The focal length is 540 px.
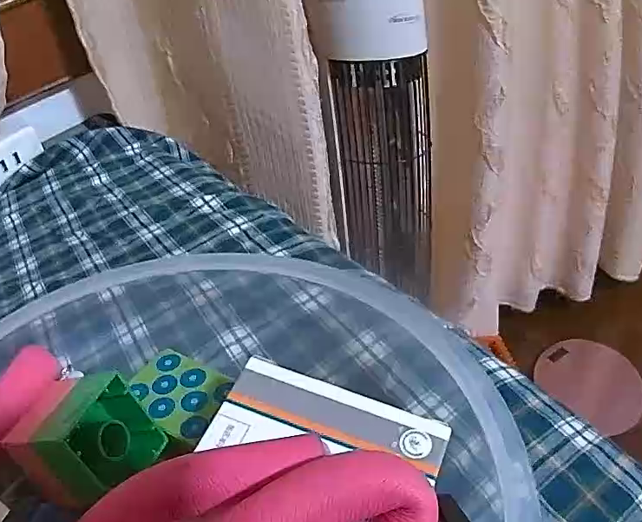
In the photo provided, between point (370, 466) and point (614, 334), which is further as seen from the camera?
point (614, 334)

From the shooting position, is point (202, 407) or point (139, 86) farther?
point (139, 86)

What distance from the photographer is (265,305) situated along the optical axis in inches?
8.90

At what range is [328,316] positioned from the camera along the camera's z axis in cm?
21.6

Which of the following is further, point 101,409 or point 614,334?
point 614,334

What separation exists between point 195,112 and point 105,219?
245 millimetres

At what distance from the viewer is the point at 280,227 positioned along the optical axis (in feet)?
0.917

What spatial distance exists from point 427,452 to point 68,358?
15.4 centimetres

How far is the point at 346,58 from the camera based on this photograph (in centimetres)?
48.8

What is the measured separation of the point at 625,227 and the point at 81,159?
1.189m

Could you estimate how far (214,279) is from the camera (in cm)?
21.4

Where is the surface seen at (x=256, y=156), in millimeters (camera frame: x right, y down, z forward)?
(-61, -104, 523)

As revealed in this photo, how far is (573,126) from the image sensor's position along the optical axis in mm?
953

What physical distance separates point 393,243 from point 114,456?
551 mm

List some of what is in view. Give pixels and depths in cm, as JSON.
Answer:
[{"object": "tower heater", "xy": [375, 109], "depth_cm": 53.8}]

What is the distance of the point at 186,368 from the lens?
0.601ft

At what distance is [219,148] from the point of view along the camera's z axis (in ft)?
1.761

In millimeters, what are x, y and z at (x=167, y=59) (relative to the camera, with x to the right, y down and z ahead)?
(-148, -211, 504)
